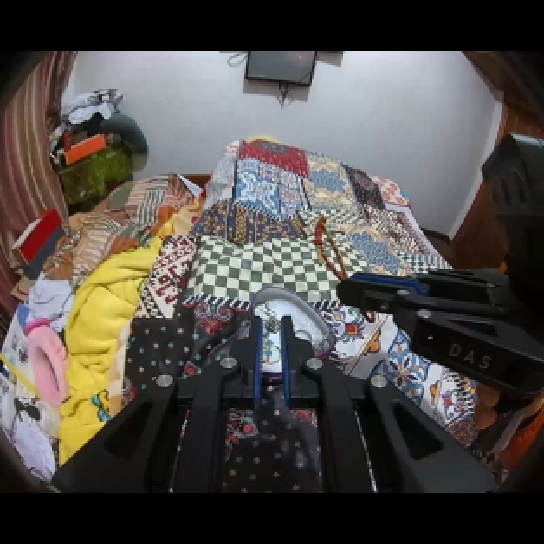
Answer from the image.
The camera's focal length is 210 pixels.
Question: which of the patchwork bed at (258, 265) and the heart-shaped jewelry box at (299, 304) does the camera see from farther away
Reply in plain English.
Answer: When the patchwork bed at (258, 265) and the heart-shaped jewelry box at (299, 304) are compared by camera distance, the farther is the patchwork bed.

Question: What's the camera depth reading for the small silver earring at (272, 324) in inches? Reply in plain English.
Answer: From the lens, the small silver earring at (272, 324) is about 8.1 inches away.

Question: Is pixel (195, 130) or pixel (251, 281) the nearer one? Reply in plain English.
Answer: Between pixel (195, 130) and pixel (251, 281), the one closer to the camera is pixel (251, 281).

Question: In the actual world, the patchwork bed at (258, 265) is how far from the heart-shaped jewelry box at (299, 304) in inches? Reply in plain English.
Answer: A string stretched from the patchwork bed at (258, 265) to the heart-shaped jewelry box at (299, 304) would measure 3.2 inches.

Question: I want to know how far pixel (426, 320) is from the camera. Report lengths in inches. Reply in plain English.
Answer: Seen from the camera, pixel (426, 320) lies at a depth of 2.6 inches.

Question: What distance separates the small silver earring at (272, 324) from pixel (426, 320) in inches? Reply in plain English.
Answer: As the crow flies, the small silver earring at (272, 324) to pixel (426, 320) is 6.2 inches.

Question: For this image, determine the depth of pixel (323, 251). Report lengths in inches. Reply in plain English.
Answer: Pixel (323, 251) appears at a camera distance of 12.1 inches.

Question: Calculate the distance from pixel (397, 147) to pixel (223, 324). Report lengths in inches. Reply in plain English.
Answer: distance from pixel (397, 147) to pixel (223, 324) is roughly 66.9 inches

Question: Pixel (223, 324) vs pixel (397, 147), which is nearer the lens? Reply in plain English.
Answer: Between pixel (223, 324) and pixel (397, 147), the lens is nearest to pixel (223, 324).

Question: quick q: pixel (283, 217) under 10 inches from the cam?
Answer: no

